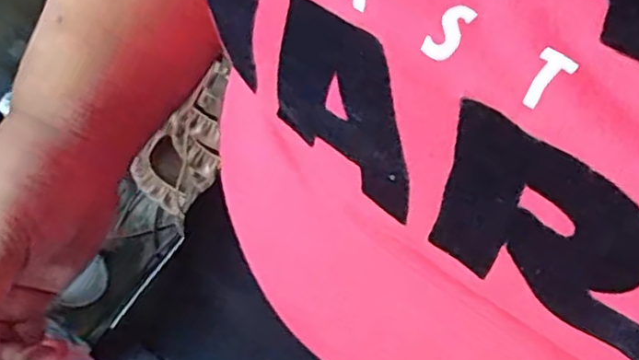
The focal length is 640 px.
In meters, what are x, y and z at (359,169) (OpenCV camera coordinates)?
(0.012, -0.002, 0.183)

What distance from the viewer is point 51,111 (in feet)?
0.922

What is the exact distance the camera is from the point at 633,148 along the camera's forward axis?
115mm

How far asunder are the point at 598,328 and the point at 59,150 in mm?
218

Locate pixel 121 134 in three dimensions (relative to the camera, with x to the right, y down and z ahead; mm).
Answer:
(-87, -18, 306)

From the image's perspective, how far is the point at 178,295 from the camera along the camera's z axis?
0.338 metres

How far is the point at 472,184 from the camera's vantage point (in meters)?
0.152

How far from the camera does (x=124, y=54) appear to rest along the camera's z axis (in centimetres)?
29.7

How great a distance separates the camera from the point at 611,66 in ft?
0.391

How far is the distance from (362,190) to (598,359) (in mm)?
80

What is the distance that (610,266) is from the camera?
0.130 metres

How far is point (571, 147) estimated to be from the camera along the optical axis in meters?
0.123

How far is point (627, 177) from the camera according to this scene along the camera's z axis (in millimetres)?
116

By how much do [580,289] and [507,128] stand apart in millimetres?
43

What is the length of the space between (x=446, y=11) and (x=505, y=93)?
0.023 m

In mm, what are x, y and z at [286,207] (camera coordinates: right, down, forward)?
(-11, 11, 241)
